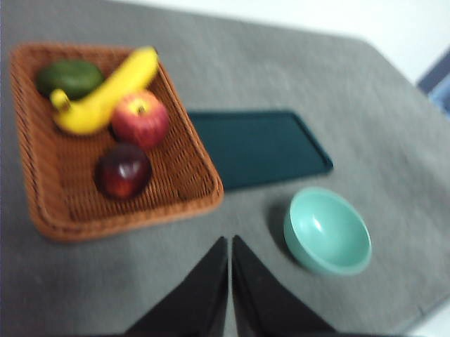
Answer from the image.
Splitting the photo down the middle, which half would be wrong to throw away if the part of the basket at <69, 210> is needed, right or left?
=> Left.
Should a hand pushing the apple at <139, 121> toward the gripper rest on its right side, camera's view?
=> No.
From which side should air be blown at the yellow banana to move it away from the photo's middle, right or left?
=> Right.
